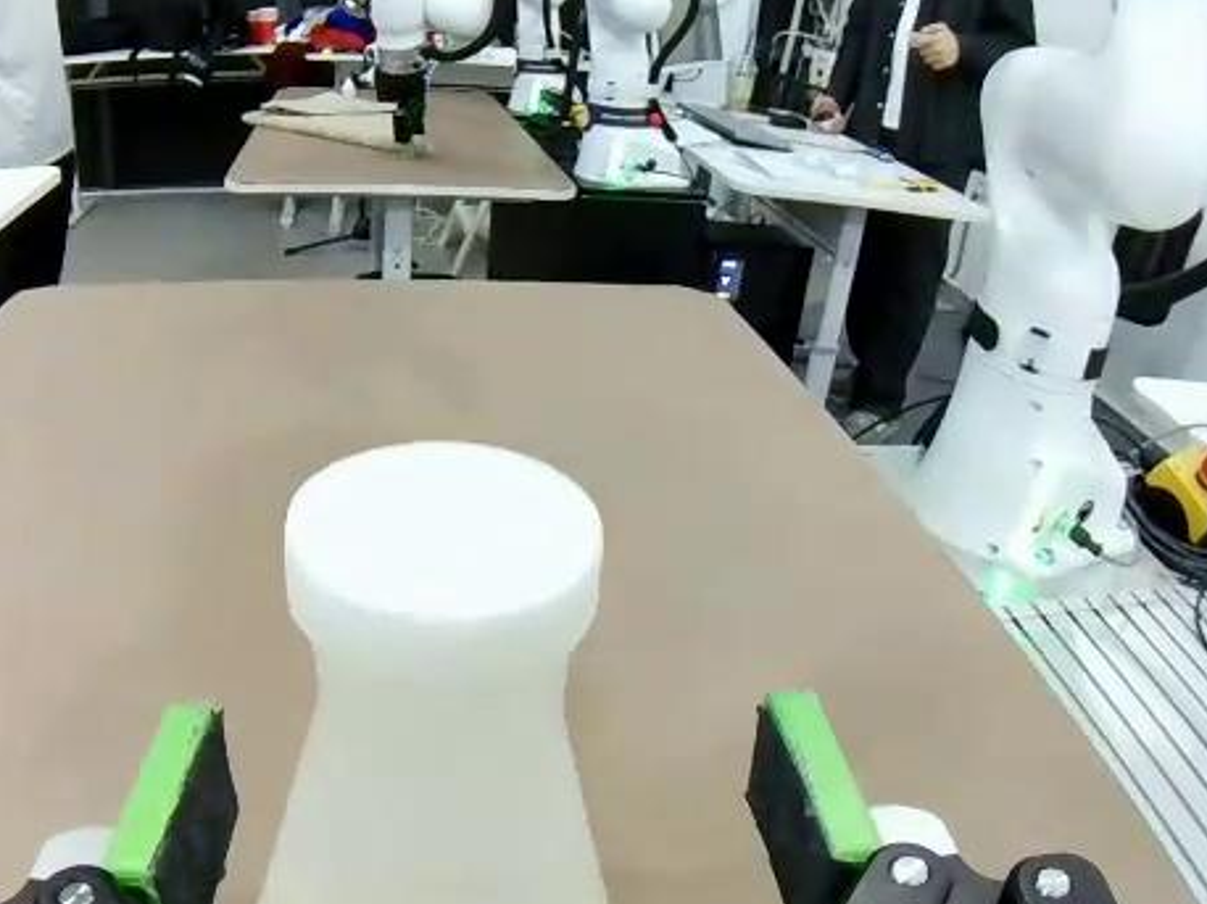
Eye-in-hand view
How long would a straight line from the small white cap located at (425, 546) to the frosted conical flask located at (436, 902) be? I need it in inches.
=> 2.7 inches
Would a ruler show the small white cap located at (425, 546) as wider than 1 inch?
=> yes
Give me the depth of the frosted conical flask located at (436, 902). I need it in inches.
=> 6.3 inches
